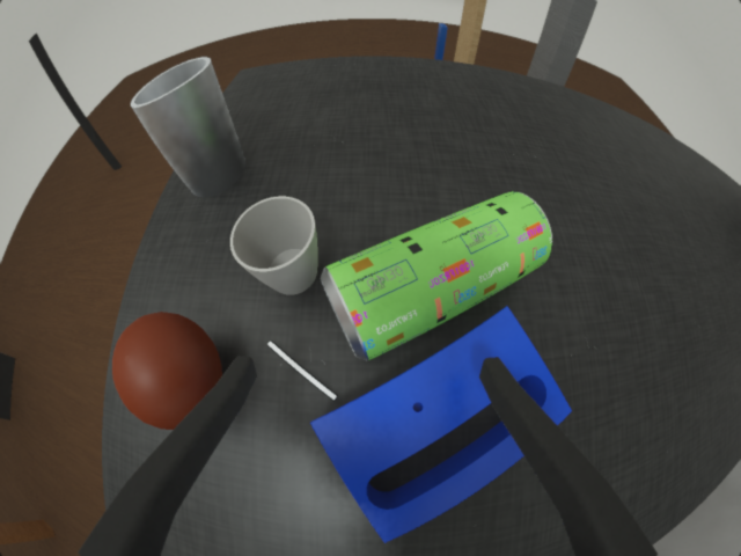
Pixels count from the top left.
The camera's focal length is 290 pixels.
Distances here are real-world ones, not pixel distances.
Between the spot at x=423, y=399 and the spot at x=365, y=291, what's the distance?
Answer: 6 centimetres
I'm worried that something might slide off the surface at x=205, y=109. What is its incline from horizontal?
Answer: 89 degrees
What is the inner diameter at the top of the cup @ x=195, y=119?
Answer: 6 centimetres
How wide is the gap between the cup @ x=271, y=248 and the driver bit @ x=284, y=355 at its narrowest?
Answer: 3 centimetres
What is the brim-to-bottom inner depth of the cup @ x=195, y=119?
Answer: 10 centimetres
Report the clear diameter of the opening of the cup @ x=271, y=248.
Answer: 4 centimetres
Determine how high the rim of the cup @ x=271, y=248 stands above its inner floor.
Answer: 5 centimetres
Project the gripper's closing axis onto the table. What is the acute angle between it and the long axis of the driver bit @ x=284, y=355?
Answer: 36 degrees
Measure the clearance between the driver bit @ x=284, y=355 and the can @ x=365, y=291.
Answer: 3 centimetres
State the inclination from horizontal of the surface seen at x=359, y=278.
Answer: 9 degrees
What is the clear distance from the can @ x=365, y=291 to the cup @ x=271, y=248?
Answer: 1 centimetre
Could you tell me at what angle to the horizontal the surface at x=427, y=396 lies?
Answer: 1 degree
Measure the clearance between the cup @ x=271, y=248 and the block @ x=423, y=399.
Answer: 7 centimetres
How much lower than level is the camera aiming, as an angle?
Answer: 65 degrees
